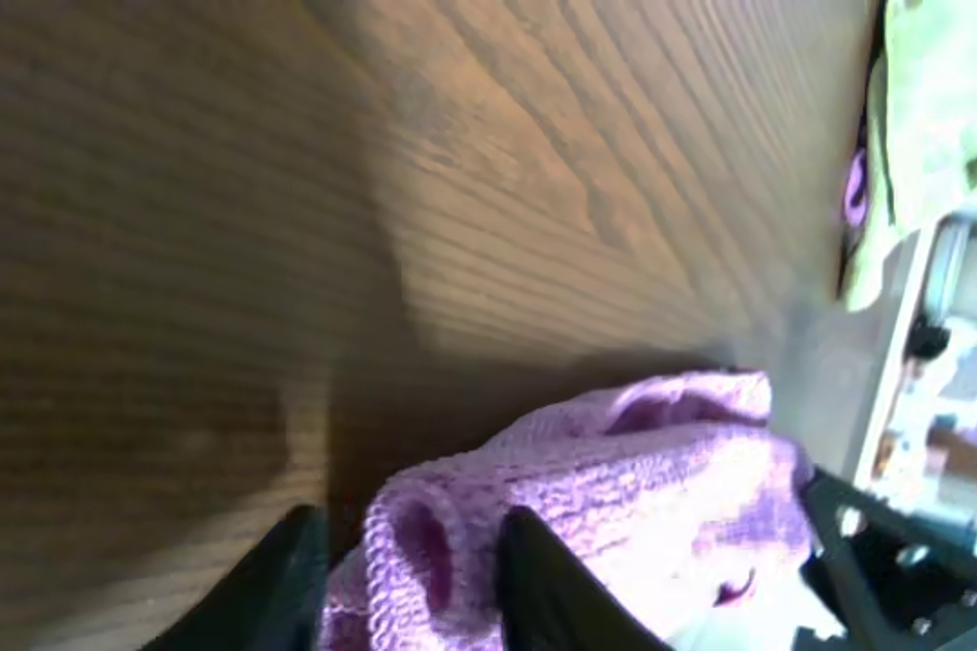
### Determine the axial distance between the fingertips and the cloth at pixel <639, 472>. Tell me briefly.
4.4 cm from the fingertips.

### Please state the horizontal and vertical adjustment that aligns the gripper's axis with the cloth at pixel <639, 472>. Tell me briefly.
Move 5.9 cm to the right and 2.4 cm down.

